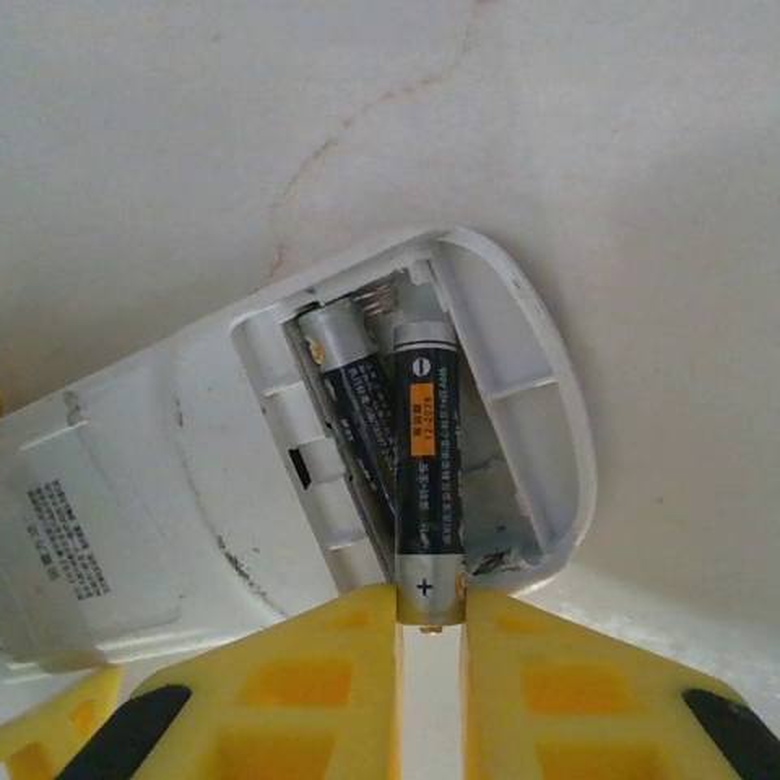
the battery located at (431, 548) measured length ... 4.3 centimetres
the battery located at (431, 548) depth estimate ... 8.9 centimetres
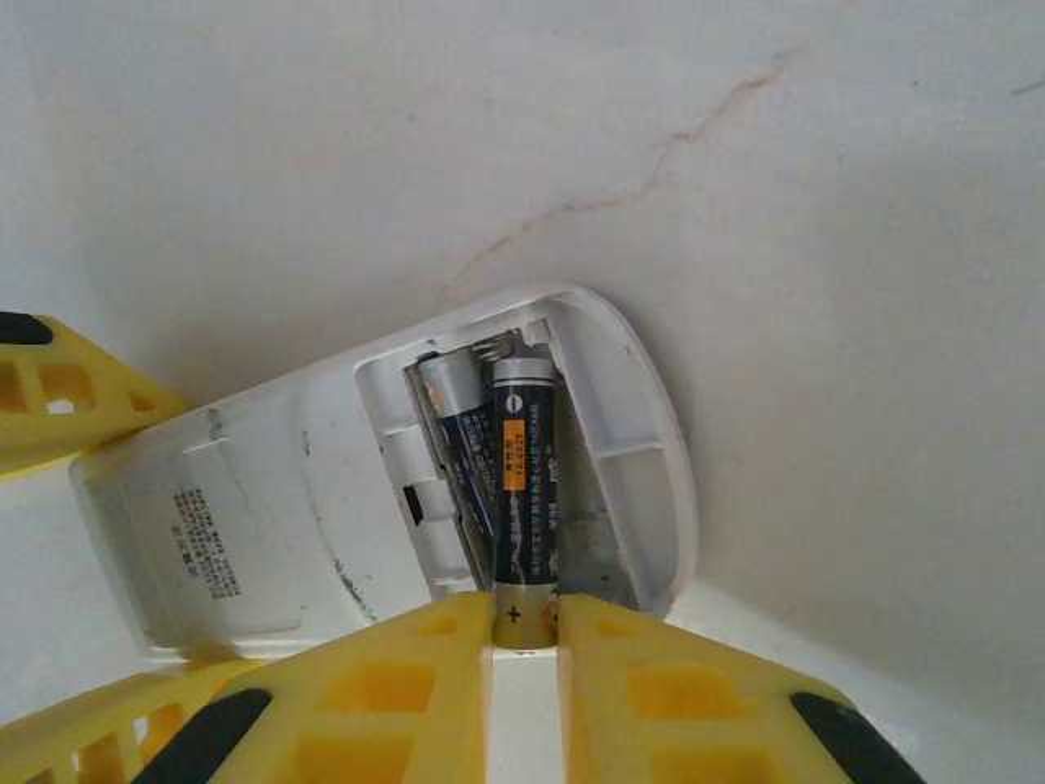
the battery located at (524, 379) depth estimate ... 9.6 centimetres
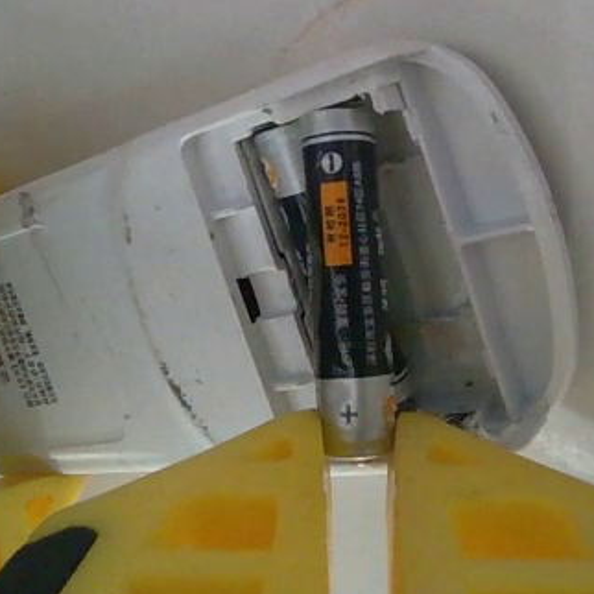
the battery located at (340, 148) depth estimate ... 9.5 centimetres
